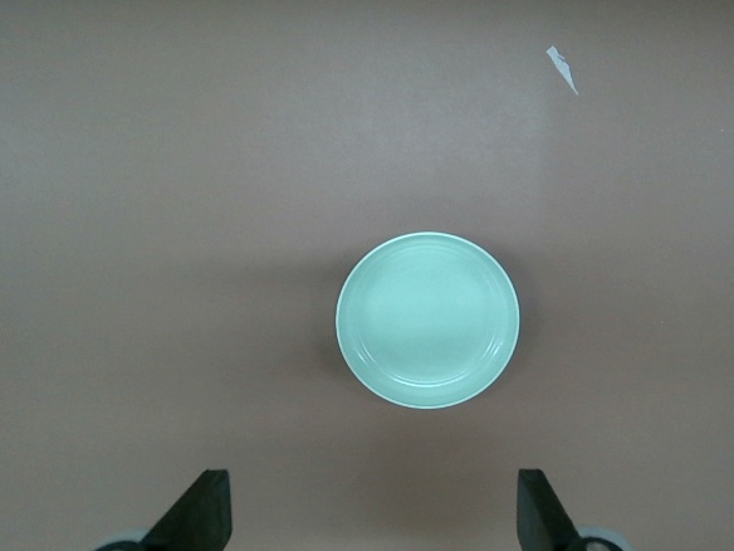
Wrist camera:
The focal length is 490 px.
With a tolerance of 2 cm, is the gripper pointed at the green plate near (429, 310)?
Answer: No.
How far should I advance the hand so its fingertips are level with the green plate? Give it in centimetres.
Answer: 38.1 cm.
